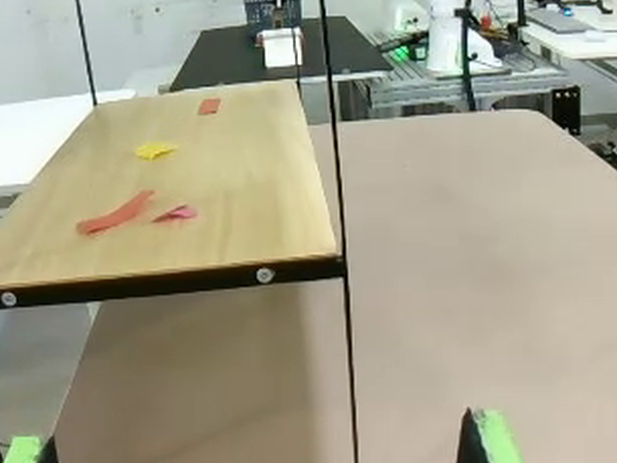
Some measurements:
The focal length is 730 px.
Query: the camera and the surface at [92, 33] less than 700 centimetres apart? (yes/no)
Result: Yes
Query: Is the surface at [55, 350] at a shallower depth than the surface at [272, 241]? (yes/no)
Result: No
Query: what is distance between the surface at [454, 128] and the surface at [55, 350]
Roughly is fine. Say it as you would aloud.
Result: One hundred sixty-four centimetres
